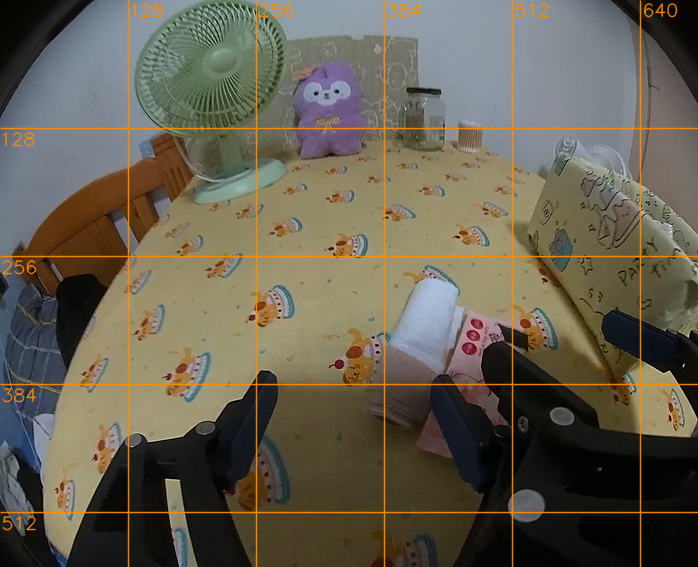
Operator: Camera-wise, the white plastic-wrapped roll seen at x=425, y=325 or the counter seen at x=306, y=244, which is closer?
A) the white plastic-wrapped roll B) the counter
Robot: A
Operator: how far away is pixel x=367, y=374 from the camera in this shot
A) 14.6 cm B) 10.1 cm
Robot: A
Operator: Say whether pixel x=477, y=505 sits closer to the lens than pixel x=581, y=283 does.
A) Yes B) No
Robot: A
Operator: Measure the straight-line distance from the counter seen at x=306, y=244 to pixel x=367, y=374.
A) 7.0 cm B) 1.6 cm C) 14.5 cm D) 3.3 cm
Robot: C
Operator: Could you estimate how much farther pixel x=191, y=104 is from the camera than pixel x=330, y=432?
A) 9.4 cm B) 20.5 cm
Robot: A
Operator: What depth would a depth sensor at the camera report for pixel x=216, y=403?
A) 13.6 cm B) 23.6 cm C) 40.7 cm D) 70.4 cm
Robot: A
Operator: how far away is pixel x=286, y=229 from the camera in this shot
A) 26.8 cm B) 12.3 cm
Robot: A
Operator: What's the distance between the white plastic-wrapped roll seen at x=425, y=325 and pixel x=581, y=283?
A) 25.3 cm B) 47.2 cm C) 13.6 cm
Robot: C
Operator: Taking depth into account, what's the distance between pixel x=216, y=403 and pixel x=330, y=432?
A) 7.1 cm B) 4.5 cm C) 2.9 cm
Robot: A
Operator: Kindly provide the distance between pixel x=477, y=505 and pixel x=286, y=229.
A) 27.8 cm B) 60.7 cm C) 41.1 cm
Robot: A
